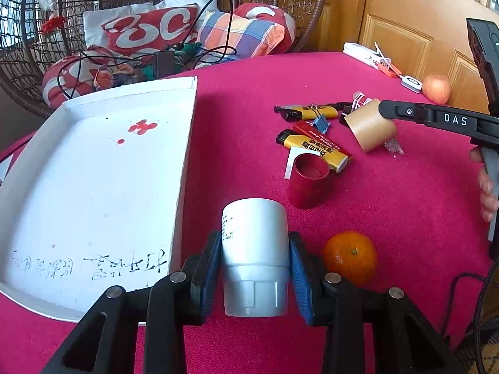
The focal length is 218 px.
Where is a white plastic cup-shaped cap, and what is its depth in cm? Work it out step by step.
Position in the image: (257, 223)
Opposite edges: (223, 259), (289, 256)
Size in the image = sqrt((289 - 223)^2 + (259 - 256)^2) = 66 px
Actual size: about 3.2 cm
Depth = focal length * actual size / size in the image = 218 * 3.2 / 66 = 10.6 cm
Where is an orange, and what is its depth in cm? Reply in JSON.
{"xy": [350, 258], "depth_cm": 12.5}
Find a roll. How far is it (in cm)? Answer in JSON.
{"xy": [371, 128], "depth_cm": 20.1}
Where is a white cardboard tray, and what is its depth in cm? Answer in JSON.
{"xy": [81, 173], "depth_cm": 19.1}
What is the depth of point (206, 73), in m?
0.377
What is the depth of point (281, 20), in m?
0.423
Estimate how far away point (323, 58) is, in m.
0.486
